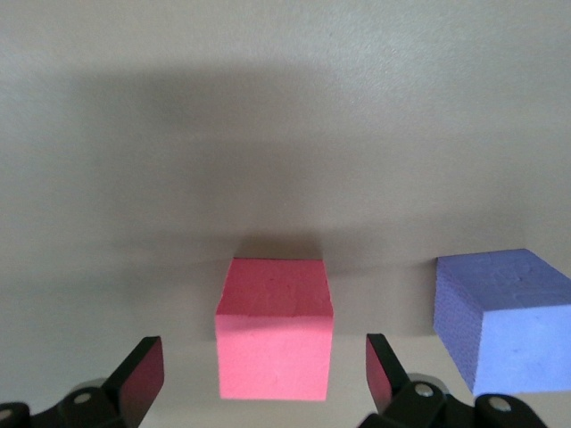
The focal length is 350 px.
Q1. If you rotated the image a full 360 degrees, which side of the purple cube seen at x=502, y=311 would the bright pink-red block seen at x=274, y=312 be on, right or left?
A1. left

Q2. Which way in the image would the purple cube seen at x=502, y=311 need to slide to cover the bright pink-red block seen at x=274, y=312, right or left?
A2. left

